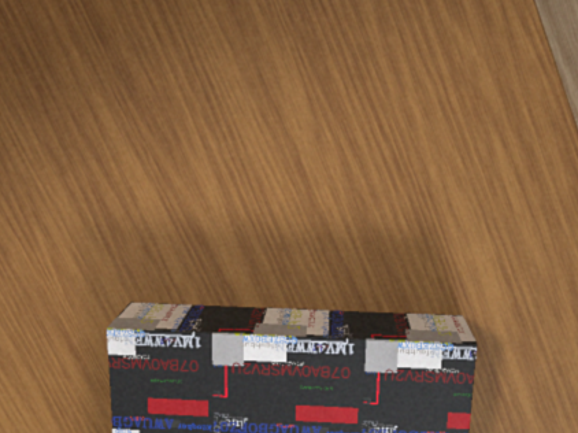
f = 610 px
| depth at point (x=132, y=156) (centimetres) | 43.6 |
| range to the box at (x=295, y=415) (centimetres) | 41.8 |
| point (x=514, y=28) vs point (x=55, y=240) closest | point (x=514, y=28) |
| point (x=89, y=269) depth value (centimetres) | 45.9 |
